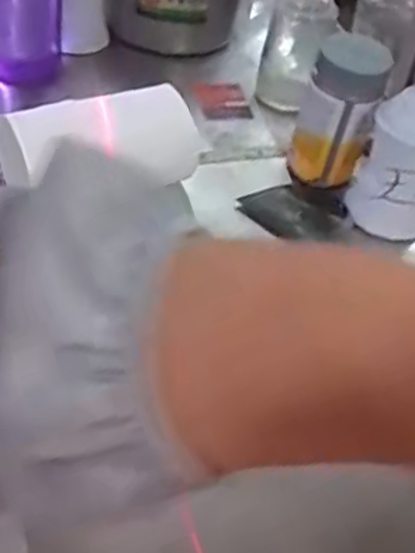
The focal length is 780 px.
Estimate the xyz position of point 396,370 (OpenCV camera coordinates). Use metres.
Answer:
(0.041, 0.020, 0.181)

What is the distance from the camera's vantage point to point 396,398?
0.605 ft

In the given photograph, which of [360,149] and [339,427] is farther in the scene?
[360,149]

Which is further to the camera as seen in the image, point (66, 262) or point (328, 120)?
point (328, 120)

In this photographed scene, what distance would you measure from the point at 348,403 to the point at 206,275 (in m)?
0.04

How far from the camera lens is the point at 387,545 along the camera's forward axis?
41.3 cm

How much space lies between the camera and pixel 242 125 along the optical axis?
2.171 feet

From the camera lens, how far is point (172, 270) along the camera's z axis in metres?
0.20

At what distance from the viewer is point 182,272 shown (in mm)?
201

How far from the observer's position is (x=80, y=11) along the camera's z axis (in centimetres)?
66.0

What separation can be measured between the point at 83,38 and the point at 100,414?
546mm

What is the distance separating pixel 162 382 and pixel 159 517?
0.683 ft

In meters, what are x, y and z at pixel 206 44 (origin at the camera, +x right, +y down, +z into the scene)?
(-0.001, -0.220, 0.723)

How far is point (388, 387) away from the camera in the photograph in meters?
0.18

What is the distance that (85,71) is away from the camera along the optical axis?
0.70 meters

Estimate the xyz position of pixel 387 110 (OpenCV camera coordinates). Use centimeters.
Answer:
(12.2, -11.3, 53.2)

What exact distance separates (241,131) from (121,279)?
48.2 centimetres

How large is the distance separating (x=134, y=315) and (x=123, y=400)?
2.2 cm

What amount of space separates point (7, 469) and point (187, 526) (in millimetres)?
201

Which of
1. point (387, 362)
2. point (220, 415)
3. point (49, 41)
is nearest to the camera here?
point (387, 362)

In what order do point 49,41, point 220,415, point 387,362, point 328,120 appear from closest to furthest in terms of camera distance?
point 387,362, point 220,415, point 328,120, point 49,41

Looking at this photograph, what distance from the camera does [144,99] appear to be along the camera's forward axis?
1.827 feet

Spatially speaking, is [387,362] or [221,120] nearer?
[387,362]
